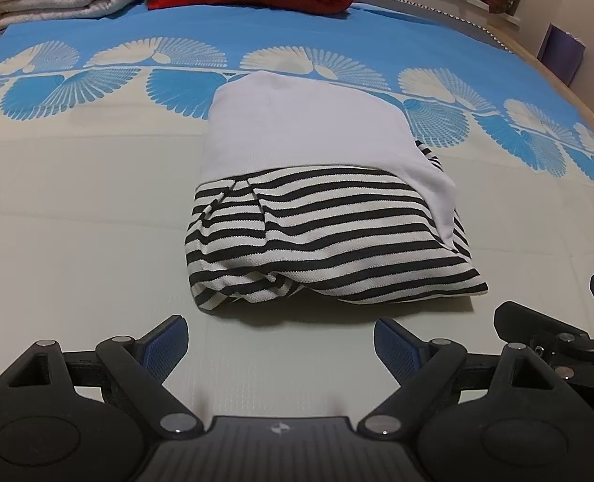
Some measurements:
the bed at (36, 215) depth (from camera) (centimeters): 30.6
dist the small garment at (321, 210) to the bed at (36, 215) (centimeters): 30.7
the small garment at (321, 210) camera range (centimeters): 27.7
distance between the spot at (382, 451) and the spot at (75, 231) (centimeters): 35.1
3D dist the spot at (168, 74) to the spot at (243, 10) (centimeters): 44.3
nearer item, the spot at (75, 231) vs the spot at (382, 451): spot at (382, 451)
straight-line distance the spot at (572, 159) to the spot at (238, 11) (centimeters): 92.5
